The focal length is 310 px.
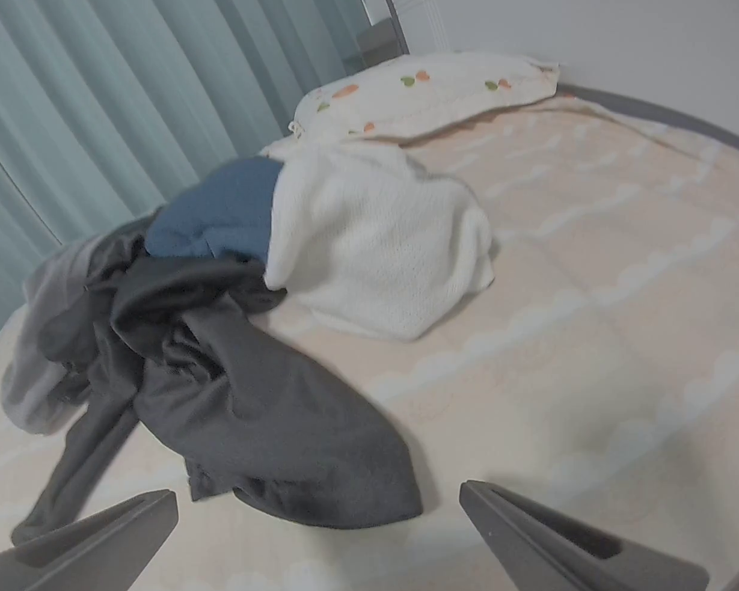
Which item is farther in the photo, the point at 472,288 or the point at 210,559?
the point at 472,288

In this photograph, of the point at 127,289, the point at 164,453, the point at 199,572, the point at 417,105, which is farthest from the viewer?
the point at 417,105

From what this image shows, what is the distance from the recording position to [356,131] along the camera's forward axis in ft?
1.42

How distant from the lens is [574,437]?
112mm

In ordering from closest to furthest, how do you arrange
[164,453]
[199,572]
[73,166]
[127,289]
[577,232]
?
[199,572]
[164,453]
[127,289]
[577,232]
[73,166]

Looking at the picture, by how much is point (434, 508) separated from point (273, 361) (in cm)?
10.6

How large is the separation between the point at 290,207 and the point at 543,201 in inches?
8.56

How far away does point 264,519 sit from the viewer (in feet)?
0.37

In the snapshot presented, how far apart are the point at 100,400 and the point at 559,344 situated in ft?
1.01

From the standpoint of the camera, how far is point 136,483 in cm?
13.8

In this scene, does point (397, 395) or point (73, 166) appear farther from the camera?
point (73, 166)

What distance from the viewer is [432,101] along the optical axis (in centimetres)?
43.3

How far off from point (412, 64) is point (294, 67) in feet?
3.10

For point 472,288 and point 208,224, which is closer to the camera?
point 472,288

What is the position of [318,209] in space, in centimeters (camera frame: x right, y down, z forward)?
(-2.3, -4.1, 14.5)

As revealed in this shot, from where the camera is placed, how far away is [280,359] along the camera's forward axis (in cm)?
16.0

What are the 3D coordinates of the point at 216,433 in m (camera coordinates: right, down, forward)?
(-0.078, 0.071, 0.138)

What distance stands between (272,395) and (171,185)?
1396 mm

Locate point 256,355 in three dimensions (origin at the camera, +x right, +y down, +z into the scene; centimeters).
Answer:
(-6.2, 3.3, 16.1)

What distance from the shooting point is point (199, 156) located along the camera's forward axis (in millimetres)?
1138

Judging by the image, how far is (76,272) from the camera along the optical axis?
0.23 metres

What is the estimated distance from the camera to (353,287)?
168 mm

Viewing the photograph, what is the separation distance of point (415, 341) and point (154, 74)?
1426mm
